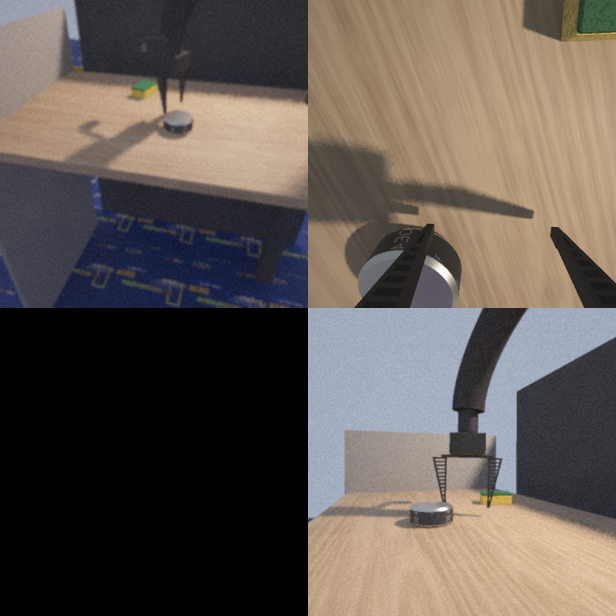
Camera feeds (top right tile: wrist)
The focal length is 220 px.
Seen from the camera, the surface at (536, 42) lies at a depth of 146 millimeters.
As far as I can tell, the can seen at (433, 275) is 173 millimeters from the camera.
Of the two, the surface at (470, 236) and the surface at (456, 38), the farther is the surface at (470, 236).
